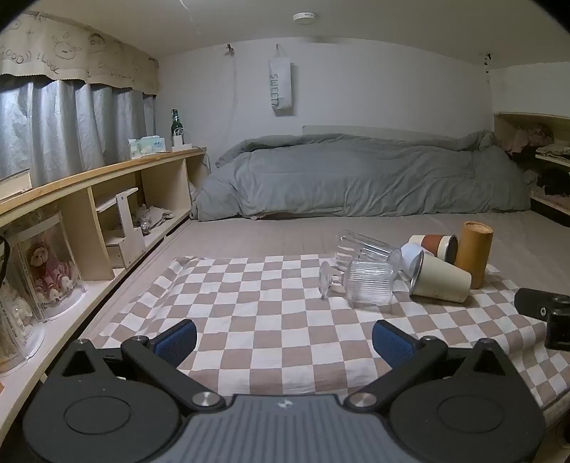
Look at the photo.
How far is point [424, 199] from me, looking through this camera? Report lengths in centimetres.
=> 113.2
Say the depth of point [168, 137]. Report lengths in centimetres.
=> 136.6
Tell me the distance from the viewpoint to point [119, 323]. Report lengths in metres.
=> 0.427
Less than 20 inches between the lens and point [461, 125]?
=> No.
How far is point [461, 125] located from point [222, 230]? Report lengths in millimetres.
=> 1646
